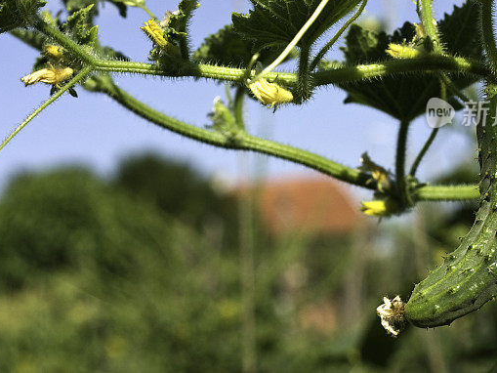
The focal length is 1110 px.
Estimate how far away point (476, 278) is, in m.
0.494
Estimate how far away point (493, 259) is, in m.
0.495
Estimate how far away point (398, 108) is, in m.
0.531
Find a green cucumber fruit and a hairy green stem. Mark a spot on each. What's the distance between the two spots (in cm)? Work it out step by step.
Green cucumber fruit: at (494, 218), depth: about 49.7 cm
Hairy green stem: at (234, 140), depth: about 52.7 cm
Difference in the image plane: about 12.2 cm
Depth difference = 52.7 - 49.7 = 3.0 cm
Total distance = sqrt(difference in the image plane^2 + depth difference^2) = sqrt(12.2^2 + 3.0^2) = 12.6 cm
